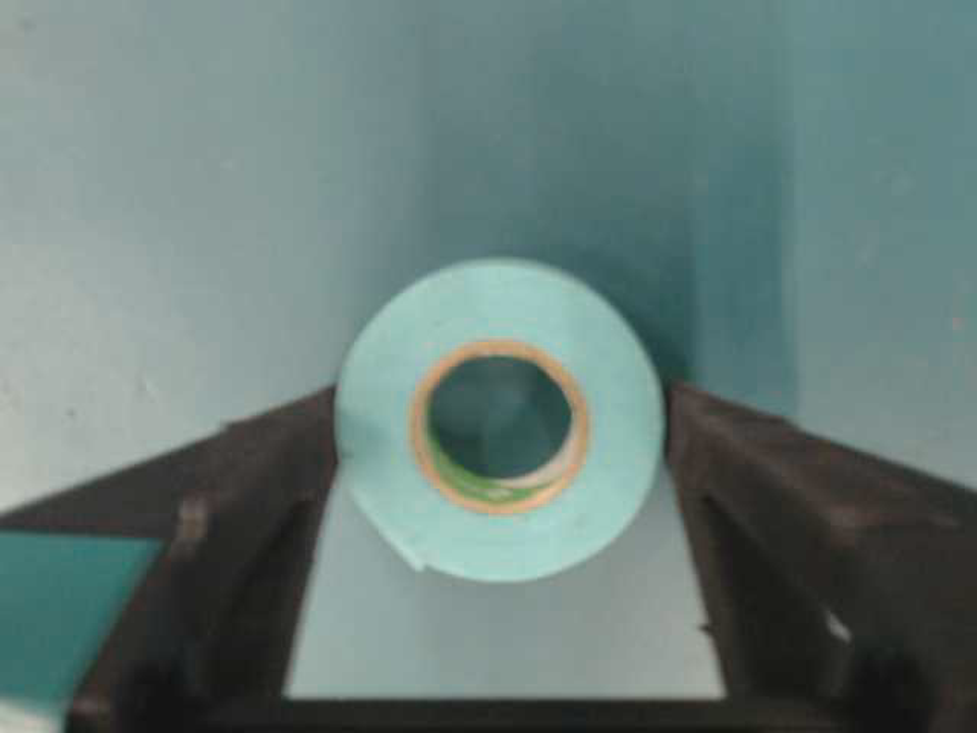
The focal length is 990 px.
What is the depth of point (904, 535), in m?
0.091
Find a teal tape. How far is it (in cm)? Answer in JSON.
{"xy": [486, 301], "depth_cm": 15.4}
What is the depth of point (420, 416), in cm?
15.9
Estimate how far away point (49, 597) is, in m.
0.080
